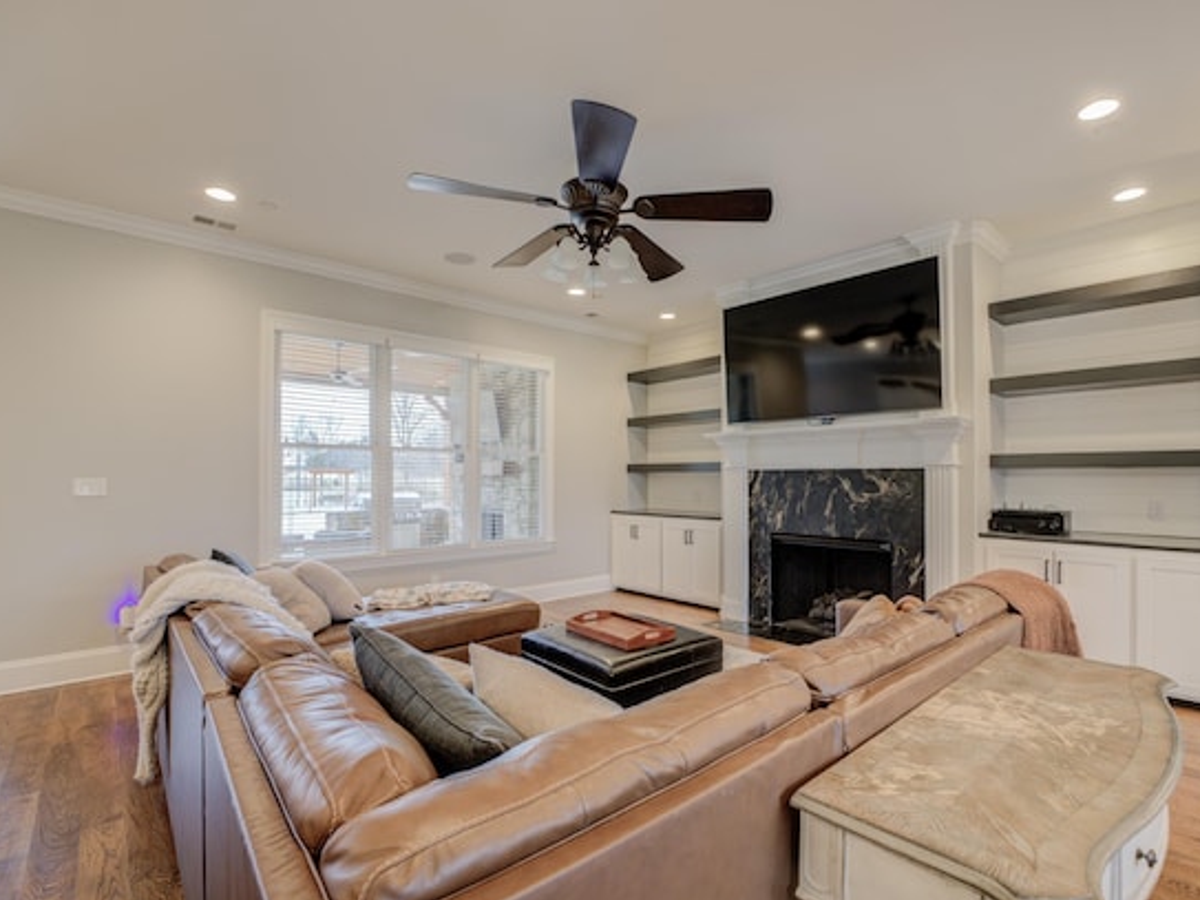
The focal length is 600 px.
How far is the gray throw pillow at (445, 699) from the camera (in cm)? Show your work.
Edges: (351, 625), (495, 758)
Actual size: about 39.5 cm
Apparent size = sqrt((495 - 351)^2 + (758 - 625)^2) = 196 px
Depth = focal length * actual size / apparent size = 600 * 39.5 / 196 = 120.9 cm
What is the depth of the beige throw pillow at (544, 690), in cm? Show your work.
Edges: (470, 645), (613, 715)
Actual size: about 36.9 cm
Apparent size = sqrt((613 - 470)^2 + (715 - 645)^2) = 159 px
Depth = focal length * actual size / apparent size = 600 * 36.9 / 159 = 139.2 cm
